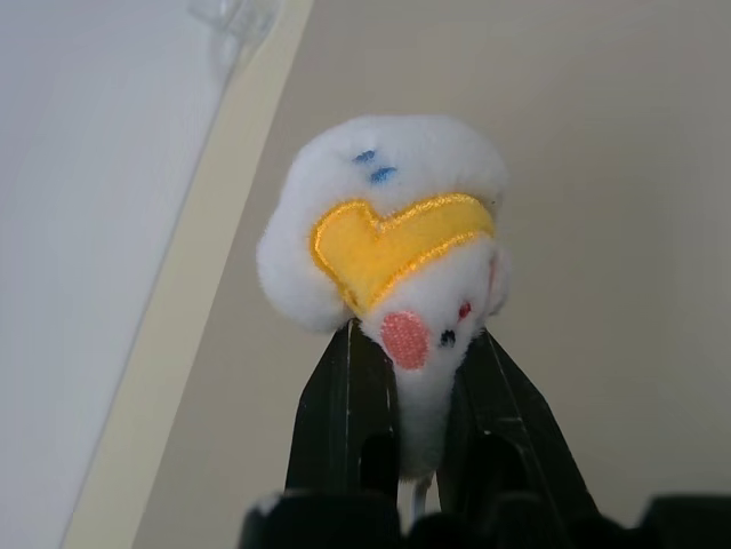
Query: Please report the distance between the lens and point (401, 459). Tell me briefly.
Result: Looks like 7 cm.
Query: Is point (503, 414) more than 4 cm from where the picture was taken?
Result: Yes
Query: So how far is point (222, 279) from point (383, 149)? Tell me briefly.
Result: Around 35 cm.
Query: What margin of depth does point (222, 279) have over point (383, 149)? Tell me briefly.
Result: By about 32 cm.
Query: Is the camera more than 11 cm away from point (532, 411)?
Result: No
